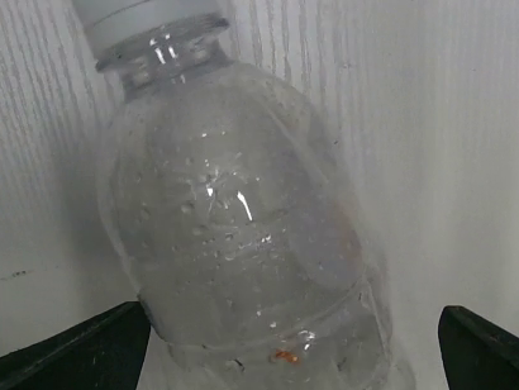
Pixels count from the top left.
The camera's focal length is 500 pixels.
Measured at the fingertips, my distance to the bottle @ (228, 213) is 4.4cm.
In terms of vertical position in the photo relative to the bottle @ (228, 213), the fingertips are further down.
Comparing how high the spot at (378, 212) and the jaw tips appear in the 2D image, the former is higher.
